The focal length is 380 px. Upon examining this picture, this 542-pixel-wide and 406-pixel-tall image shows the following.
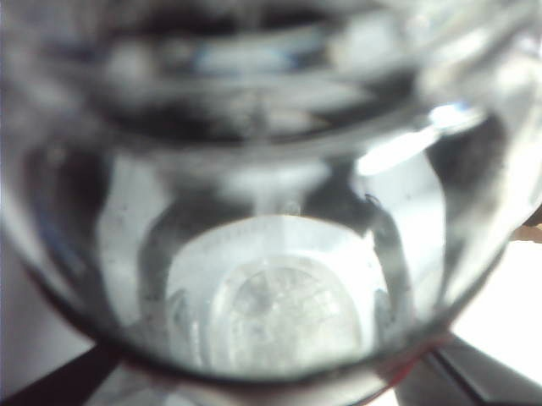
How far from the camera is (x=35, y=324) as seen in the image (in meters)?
0.214

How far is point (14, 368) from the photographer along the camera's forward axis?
20.0cm

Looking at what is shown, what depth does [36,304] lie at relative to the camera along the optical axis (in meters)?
0.220

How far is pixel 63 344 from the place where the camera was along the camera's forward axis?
0.205 meters

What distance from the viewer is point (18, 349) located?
0.206 meters

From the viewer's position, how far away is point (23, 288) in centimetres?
22.6

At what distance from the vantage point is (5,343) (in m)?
0.209
